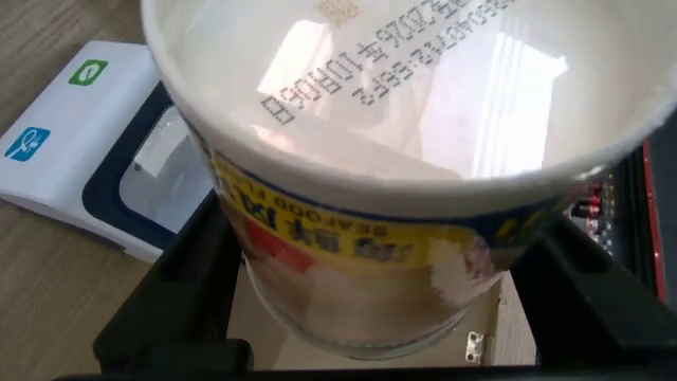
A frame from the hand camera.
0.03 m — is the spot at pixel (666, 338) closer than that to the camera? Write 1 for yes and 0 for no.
0
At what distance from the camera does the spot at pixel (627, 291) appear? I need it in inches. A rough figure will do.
The spot at pixel (627, 291) sits about 3 in away.
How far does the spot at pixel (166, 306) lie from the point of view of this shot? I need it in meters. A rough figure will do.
Depth: 0.07 m.
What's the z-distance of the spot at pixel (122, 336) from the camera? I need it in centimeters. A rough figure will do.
Around 7 cm.
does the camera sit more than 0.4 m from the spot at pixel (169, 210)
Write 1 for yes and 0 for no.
0
